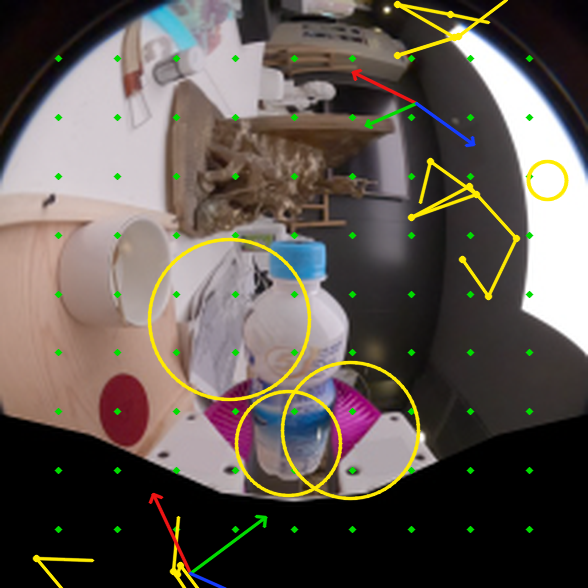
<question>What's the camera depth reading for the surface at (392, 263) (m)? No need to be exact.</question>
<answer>2.4m</answer>
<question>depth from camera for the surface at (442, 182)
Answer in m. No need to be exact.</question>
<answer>2.1m</answer>
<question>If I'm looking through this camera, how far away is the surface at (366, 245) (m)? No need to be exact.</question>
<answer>2.3m</answer>
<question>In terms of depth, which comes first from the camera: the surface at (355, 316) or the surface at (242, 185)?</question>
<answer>The surface at (242, 185)</answer>
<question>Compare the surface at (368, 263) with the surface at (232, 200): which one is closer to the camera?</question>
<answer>The surface at (232, 200)</answer>
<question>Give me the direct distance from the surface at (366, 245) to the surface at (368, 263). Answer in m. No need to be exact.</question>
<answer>0.2m</answer>
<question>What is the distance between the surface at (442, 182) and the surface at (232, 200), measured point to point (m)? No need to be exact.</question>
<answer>2.8m</answer>
